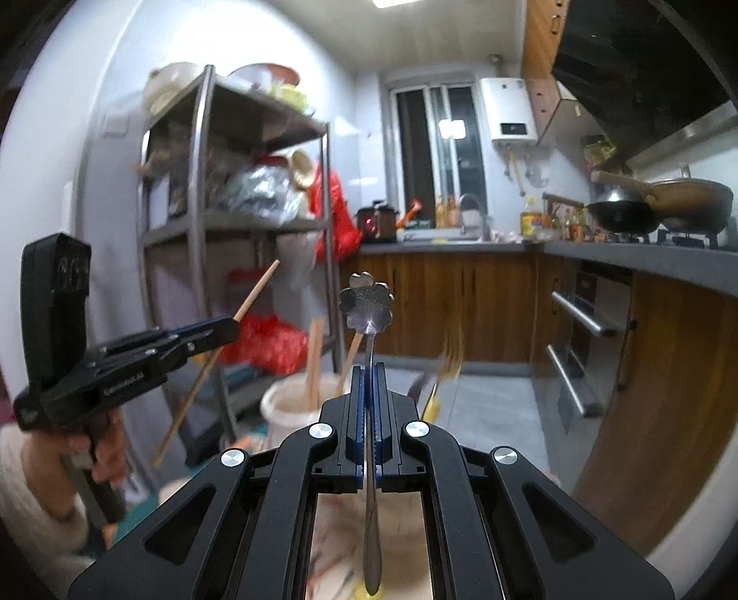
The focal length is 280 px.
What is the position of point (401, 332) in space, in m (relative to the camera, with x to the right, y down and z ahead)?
(0.198, 0.166, 1.731)

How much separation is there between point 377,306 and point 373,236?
170.0 centimetres

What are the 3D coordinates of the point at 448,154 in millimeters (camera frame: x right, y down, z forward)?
(638, -1221, 2011)

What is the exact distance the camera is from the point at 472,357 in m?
1.594

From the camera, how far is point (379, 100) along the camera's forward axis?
185.3 centimetres

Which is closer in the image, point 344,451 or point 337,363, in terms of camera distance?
point 344,451

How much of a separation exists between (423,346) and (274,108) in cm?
146.3

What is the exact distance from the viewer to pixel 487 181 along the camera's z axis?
1.852m

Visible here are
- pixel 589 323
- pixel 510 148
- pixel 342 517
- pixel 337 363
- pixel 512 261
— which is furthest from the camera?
pixel 510 148

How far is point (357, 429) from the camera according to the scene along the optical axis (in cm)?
8.3

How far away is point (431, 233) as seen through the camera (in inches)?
80.32

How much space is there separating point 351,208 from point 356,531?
77.18 inches

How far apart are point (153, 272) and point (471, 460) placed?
0.950 meters

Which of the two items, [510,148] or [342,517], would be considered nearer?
[342,517]

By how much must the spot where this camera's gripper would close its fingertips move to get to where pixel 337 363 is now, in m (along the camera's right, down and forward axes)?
(-0.126, 0.186, 0.952)

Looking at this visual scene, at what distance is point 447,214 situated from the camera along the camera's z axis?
2.039 meters

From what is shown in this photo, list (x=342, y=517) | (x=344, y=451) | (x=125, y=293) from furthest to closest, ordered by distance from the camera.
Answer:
1. (x=125, y=293)
2. (x=342, y=517)
3. (x=344, y=451)

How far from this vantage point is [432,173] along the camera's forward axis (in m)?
2.094

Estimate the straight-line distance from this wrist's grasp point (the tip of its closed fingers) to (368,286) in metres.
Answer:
0.049

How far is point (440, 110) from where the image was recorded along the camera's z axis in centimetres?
193.4

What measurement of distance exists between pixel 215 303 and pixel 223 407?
1.608ft

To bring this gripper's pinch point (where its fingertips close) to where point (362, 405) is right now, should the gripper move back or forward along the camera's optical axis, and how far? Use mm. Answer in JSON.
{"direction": "back", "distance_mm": 34}

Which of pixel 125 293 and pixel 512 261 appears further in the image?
pixel 512 261

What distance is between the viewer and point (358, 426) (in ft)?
0.277

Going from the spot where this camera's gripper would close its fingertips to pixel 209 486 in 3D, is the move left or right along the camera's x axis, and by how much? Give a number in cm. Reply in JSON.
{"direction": "left", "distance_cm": 4.2}

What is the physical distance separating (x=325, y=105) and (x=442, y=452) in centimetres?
203.6

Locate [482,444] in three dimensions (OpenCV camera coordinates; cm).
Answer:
(46.7, 57.8, 101.4)
